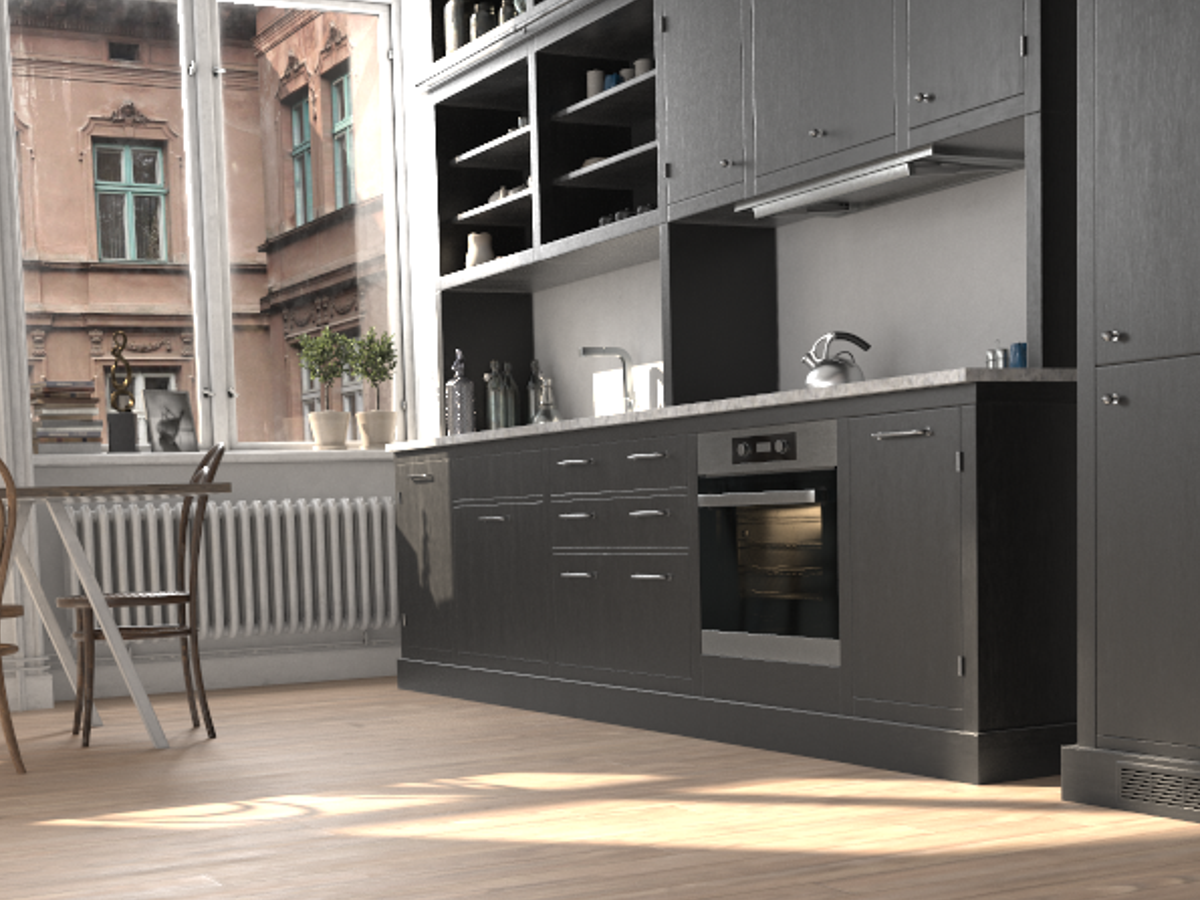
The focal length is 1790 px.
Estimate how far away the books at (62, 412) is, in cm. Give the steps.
Endpoints: (35, 411), (98, 411)
Actual span ~ 25.0 cm
Span in the image = 98 - 35 = 63 px
Depth = focal length * actual span / span in the image = 1790 * 25.0 / 63 = 710.3 cm
